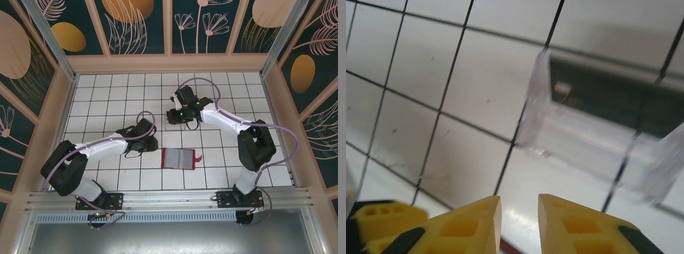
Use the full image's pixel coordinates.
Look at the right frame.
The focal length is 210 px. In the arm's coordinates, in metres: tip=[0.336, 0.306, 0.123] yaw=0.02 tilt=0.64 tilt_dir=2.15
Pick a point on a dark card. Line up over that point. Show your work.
Dark card: pixel (604, 101)
Going straight down, the gripper lands at: (561, 172)
Gap right in the picture ~ 0.038 m
Gap up in the picture ~ 0.056 m
Picture right, in the arm's axes = (cos(yaw), sin(yaw)) = (cos(0.02), sin(0.02)) = (1.000, 0.020)
Picture up, in the arm's axes = (-sin(yaw), cos(yaw)) = (-0.020, 1.000)
Move = gap right * picture right + gap up * picture up = 0.038 * (1.000, 0.020) + 0.056 * (-0.020, 1.000) = (0.037, 0.057) m
New position = tip + move = (0.336, 0.306) + (0.037, 0.057) = (0.373, 0.363) m
Distance to move = sqrt(0.037**2 + 0.057**2) = 0.068 m
Lined up before moving (within 0.02 m)? 0.068 >= 0.02, so no
